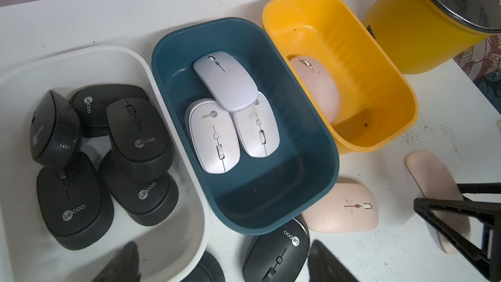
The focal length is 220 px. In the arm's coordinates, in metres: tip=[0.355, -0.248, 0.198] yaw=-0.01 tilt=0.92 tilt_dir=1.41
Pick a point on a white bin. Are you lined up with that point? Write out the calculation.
White bin: at (1, 96)
Where the gripper would land if it went straight down: (197, 242)
Offset right in the image: about -0.204 m
Offset up in the image: about 0.125 m
Image right, in the arm's axes = (cos(yaw), sin(yaw)) = (cos(-0.01), sin(-0.01)) = (1.000, -0.010)
Image up, in the arm's axes = (-sin(yaw), cos(yaw)) = (0.010, 1.000)
Move = offset right * image right + offset up * image up = -0.204 * (1.000, -0.010) + 0.125 * (0.010, 1.000) = (-0.203, 0.127) m
New position = tip + move = (0.355, -0.248) + (-0.203, 0.127) = (0.152, -0.121) m
Length of the move = sqrt((-0.203)^2 + 0.127^2) = 0.239 m
Lined up (within 0.02 m)? 0.239 >= 0.02, so no
